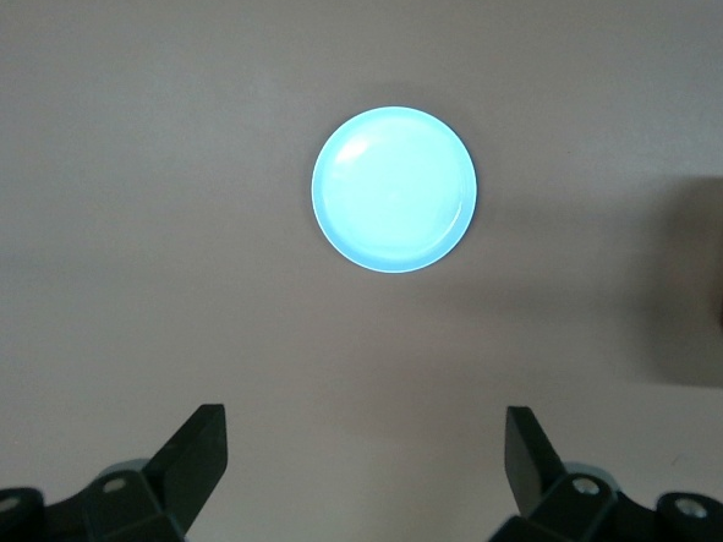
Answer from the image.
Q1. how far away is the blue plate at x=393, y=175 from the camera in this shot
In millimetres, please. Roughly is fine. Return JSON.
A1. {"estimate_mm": 544}

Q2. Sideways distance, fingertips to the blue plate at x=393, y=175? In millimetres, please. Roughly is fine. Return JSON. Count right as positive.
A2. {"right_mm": 7}

